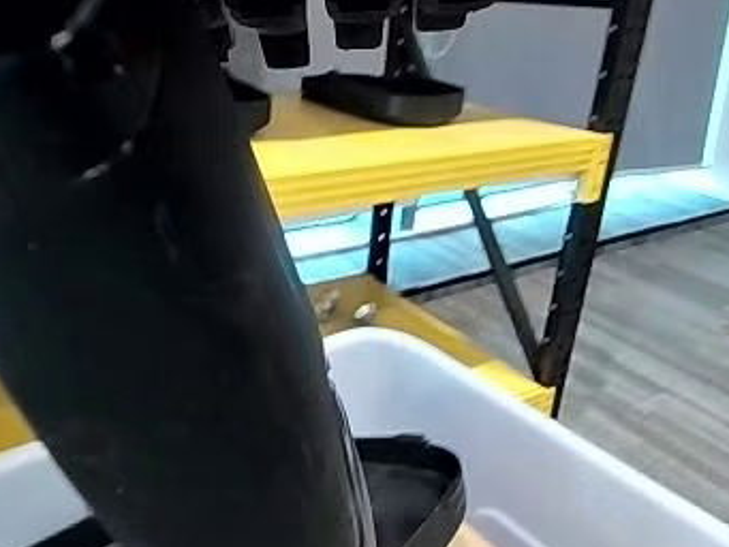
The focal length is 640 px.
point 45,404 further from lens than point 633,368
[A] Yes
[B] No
B
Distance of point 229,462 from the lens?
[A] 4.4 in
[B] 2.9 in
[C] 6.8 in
B
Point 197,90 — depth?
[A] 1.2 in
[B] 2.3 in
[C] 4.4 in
B
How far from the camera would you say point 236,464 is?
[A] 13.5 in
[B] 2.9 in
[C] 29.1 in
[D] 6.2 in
B
